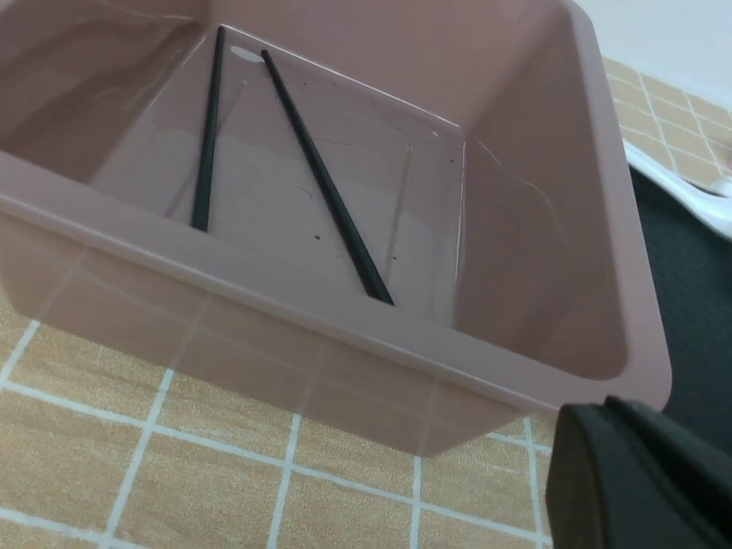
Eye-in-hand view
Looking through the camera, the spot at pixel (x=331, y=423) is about 24.3 centimetres away.
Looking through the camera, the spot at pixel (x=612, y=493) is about 8.9 centimetres away.
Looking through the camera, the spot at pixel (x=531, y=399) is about 16.8 centimetres away.
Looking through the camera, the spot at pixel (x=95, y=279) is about 18.8 centimetres away.
